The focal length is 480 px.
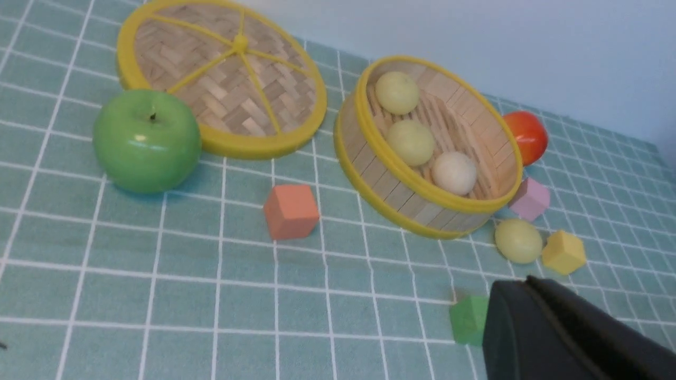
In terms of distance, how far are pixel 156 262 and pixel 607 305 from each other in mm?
544

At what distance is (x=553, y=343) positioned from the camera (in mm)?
90

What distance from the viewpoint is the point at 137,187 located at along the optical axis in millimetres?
379

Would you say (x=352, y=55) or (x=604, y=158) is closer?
(x=352, y=55)

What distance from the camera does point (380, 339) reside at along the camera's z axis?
43.4 centimetres

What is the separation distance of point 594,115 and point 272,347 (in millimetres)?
728

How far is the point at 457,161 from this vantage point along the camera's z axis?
526mm

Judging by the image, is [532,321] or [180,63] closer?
[532,321]

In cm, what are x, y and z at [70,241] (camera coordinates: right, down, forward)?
(-20.1, 3.4, 35.5)

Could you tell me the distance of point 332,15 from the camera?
1.968 ft

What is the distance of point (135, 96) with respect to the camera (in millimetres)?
371

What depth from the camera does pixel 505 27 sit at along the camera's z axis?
0.659m

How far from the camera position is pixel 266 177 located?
0.480 m

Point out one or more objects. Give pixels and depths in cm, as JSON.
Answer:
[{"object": "green cube", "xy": [467, 319], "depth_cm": 46.0}]

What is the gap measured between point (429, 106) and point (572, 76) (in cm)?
28.9

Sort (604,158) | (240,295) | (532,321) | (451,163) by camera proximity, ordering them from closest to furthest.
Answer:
(532,321) → (240,295) → (451,163) → (604,158)

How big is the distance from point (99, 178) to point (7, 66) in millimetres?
138

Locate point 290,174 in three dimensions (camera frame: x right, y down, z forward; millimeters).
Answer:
(-53, -23, 496)
